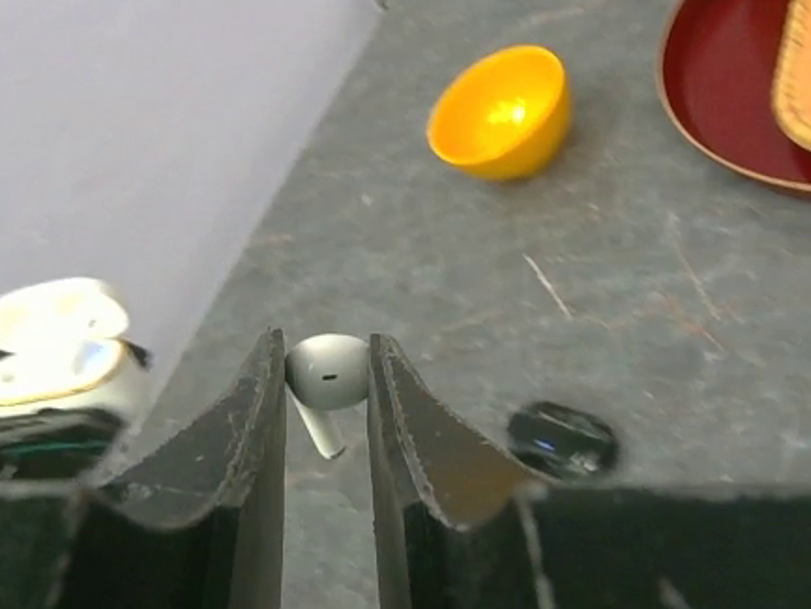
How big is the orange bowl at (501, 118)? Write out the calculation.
Physical size ≈ 11.3 cm
Edges: (472, 175), (537, 46)
Size in the image = √((537 - 472)² + (175 - 46)²) = 144 px
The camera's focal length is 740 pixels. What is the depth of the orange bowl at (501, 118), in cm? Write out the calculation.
Distance from the camera = focal length × physical size / size in the image = 740 × 11.3 / 144 = 58.1 cm
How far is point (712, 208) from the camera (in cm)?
44.9
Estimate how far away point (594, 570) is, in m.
0.03
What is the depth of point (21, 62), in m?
0.69
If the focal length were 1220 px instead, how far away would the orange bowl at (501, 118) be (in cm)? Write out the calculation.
Distance from the camera = focal length × physical size / size in the image = 1220 × 11.3 / 144 = 95.7 cm
